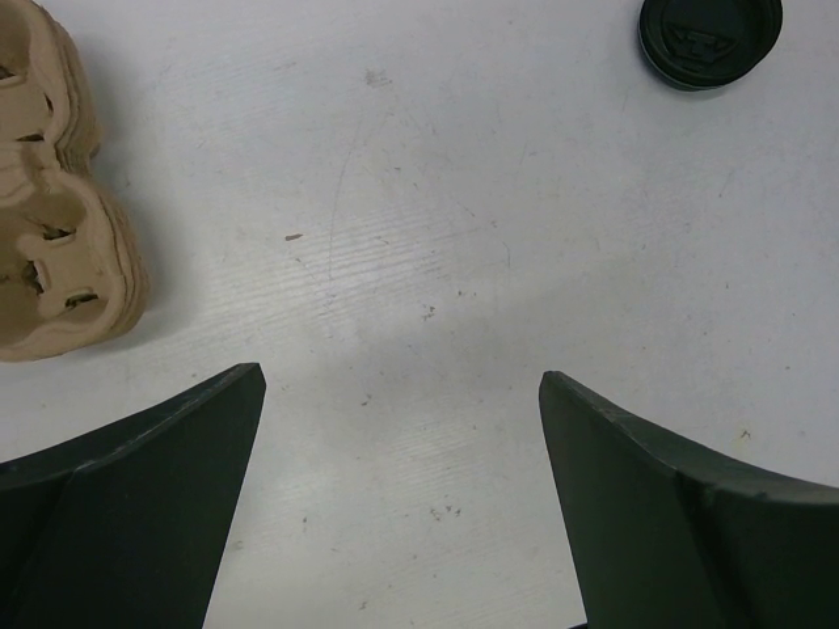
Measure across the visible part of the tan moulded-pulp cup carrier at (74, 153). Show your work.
True span ≈ 18.8 cm
Opposite edges: (74, 45), (74, 349)
Span in the image = 349 - 45 = 304 px
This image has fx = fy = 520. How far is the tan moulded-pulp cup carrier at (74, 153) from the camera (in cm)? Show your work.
Distance from the camera = focal length * true span / span in the image = 520 * 18.8 / 304 = 32.2 cm
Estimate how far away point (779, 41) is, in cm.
38.4
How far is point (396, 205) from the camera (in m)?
0.38
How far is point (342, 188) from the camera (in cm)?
37.3
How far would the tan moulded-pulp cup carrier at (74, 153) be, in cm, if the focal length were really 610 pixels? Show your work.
Distance from the camera = focal length * true span / span in the image = 610 * 18.8 / 304 = 37.7 cm
